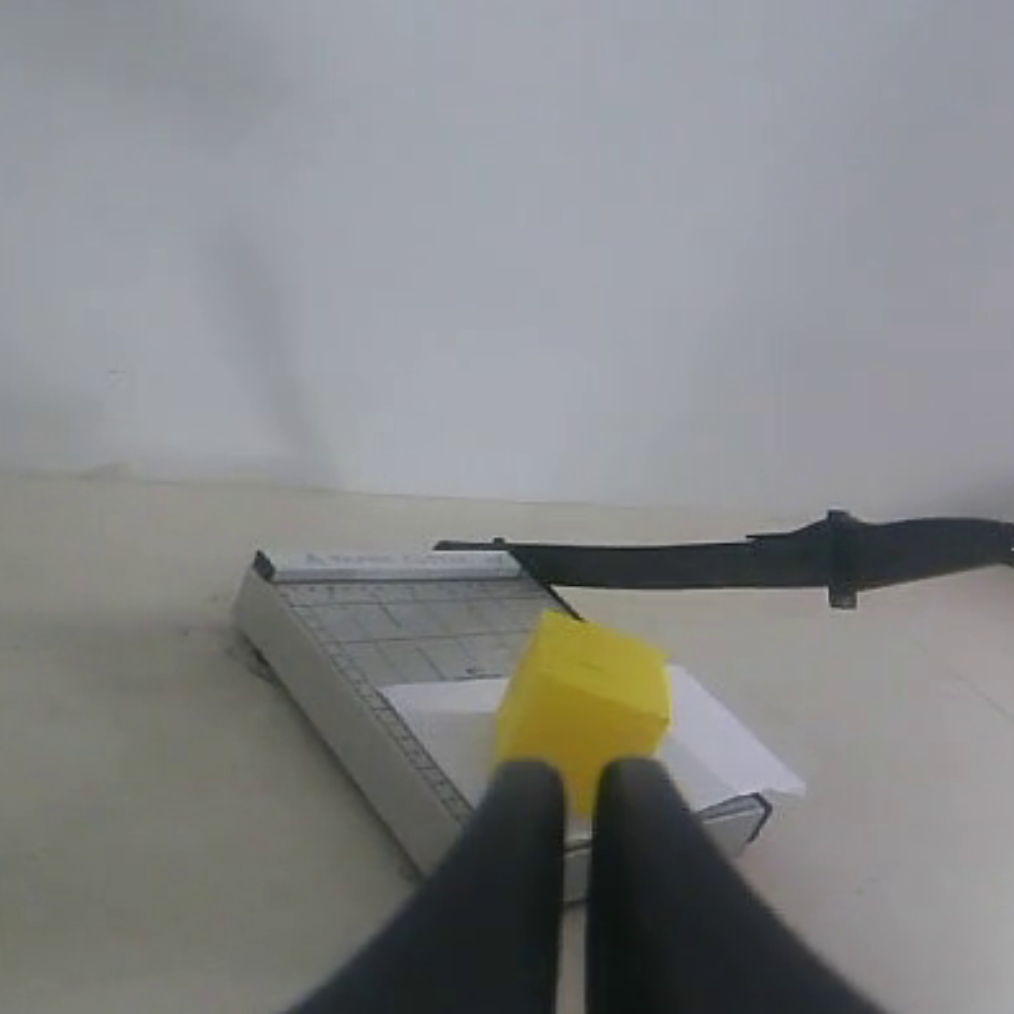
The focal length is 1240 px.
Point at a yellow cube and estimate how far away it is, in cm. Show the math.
Location: (585, 706)
Endpoints: (513, 680), (654, 750)
Size in the image = sqrt((654 - 513)^2 + (750 - 680)^2) = 157 px
Actual size: about 6.7 cm
Depth = focal length * actual size / size in the image = 1240 * 6.7 / 157 = 52.9 cm
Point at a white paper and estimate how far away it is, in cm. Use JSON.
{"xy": [716, 760], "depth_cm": 62.7}
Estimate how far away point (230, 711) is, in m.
0.571
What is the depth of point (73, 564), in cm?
62.6
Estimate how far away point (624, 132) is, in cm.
76.9
